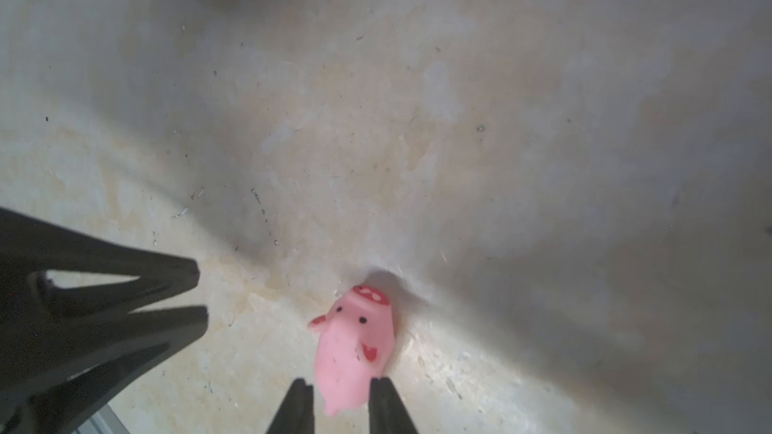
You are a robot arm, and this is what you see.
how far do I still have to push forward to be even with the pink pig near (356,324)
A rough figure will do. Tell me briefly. 0.03 m from the fingertips.
